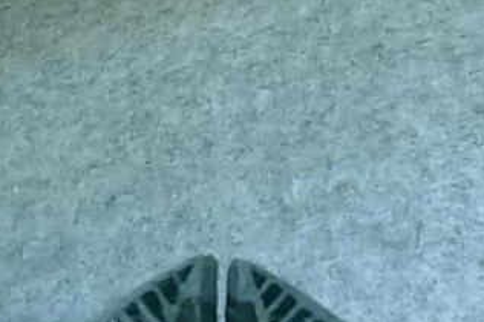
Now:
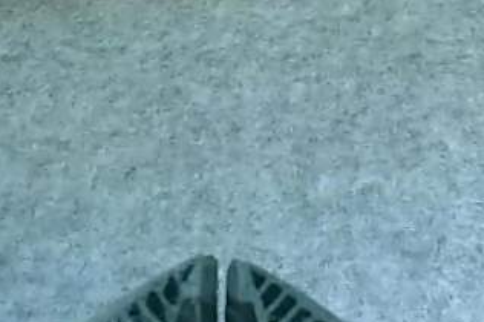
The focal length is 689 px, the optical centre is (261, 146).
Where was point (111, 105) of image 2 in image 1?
[85, 138]
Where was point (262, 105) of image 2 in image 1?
[231, 117]
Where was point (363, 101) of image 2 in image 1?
[330, 100]
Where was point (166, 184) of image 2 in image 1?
[146, 209]
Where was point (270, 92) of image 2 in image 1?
[238, 103]
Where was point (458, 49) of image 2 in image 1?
[418, 34]
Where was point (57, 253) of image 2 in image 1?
[47, 291]
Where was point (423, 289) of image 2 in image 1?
[406, 277]
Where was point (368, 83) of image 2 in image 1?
[332, 81]
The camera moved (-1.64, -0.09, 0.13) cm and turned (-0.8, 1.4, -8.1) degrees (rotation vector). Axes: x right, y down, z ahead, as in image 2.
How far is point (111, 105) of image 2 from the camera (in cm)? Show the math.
In image 1: (85, 138)
Lens distortion: small
Corrected for the turn = (85, 138) rotated by (0.8, -1.4, 8.1) degrees = (71, 102)
Parallax in x = 71 - 111 = -40 px
Pixels from centre = 71 - 261 = -190 px
Depth = (focal length × move right - pixels from centre × move ahead) / parallax = (689 × (-1.64) - (-190) × 0.13) / (-40) = (-1129.96 - (-24.7)) / (-40) = -1105.26 / (-40) = 27.6 cm
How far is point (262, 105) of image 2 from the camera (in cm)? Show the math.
In image 1: (231, 117)
Lens distortion: small
Corrected for the turn = (231, 117) rotated by (0.8, -1.4, 8.1) degrees = (219, 102)
Parallax in x = 219 - 262 = -43 px
Pixels from centre = 219 - 261 = -42 px
Depth = (focal length × move right - pixels from centre × move ahead) / parallax = (689 × (-1.64) - (-42) × 0.13) / (-43) = (-1129.96 - (-5.46)) / (-43) = -1124.5 / (-43) = 26.2 cm
